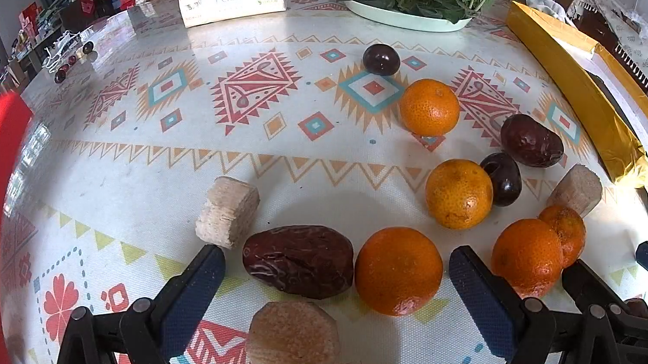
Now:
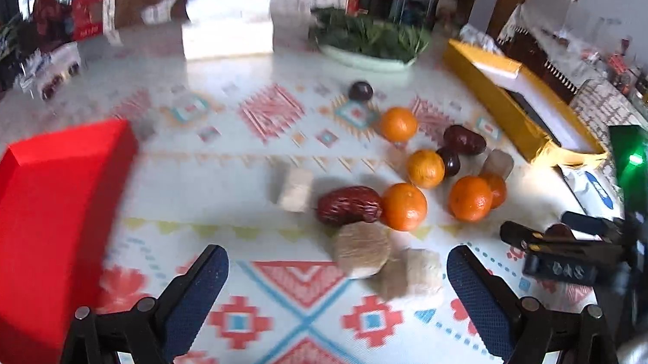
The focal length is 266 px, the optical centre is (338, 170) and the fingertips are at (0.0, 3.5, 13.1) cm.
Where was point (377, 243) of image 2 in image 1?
[312, 350]
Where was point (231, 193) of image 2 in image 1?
[165, 207]
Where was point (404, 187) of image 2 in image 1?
[400, 243]
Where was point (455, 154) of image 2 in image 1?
[514, 166]
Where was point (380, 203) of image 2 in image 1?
[350, 263]
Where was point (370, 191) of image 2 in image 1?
[338, 239]
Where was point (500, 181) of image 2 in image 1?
[577, 225]
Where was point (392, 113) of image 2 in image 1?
[420, 92]
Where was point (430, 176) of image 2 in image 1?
[463, 213]
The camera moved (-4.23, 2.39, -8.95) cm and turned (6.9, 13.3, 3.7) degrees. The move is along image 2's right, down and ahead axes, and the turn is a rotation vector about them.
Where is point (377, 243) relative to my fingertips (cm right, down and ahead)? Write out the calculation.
In image 1: (312, 350)
Lens distortion: too large to triangulate
Depth ≈ 14.8 cm
Right of the camera ≈ 2.3 cm
Down from the camera ≈ 4.2 cm
From the fingertips = (right, down, depth) - fingertips = (2.3, 4.2, 14.8) - (0.0, 3.5, 13.1) = (2.3, 0.7, 1.7) cm
Between the fingers? maybe
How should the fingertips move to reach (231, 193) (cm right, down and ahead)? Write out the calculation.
In image 1: (165, 207)
Lens distortion: too large to triangulate
Depth ≈ 18.8 cm
Right of the camera ≈ -8.0 cm
Down from the camera ≈ 1.8 cm
From the fingertips = (right, down, depth) - fingertips = (-8.0, 1.8, 18.8) - (0.0, 3.5, 13.1) = (-8.0, -1.7, 5.7) cm
Between the fingers? no
